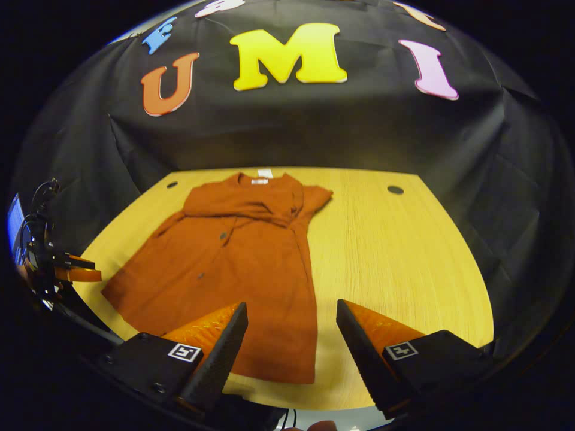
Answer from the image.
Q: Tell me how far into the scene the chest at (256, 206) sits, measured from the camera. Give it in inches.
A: approximately 18.3 in
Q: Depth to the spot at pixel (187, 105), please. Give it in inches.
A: approximately 21.7 in
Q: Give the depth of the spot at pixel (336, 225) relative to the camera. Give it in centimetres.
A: approximately 42.8 cm
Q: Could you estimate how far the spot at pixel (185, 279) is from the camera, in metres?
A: approximately 0.311 m
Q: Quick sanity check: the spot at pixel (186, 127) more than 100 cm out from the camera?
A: no
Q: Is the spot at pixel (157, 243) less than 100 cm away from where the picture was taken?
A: yes
